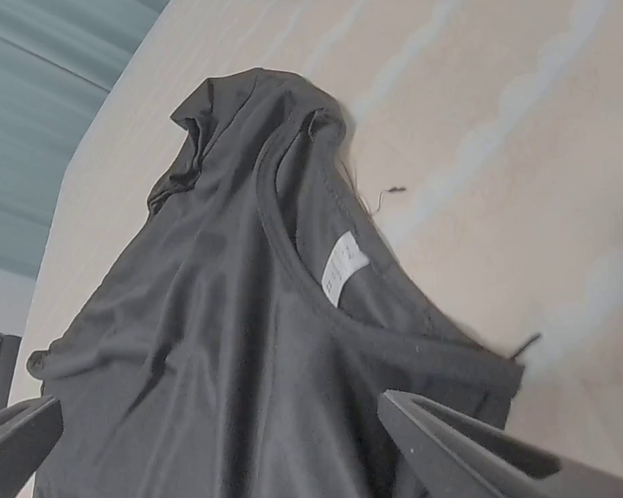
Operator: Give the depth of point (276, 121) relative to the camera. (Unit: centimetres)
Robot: I'd estimate 23.5 cm.
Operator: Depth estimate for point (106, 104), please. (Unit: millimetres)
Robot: It's roughly 966 mm from the lens.
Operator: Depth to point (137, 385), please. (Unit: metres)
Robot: 0.242 m or so.
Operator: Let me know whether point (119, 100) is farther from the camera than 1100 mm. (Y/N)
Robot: N.
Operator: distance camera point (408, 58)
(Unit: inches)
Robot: 7.3 in.
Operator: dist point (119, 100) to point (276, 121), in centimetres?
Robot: Around 80.1 cm, point to point.
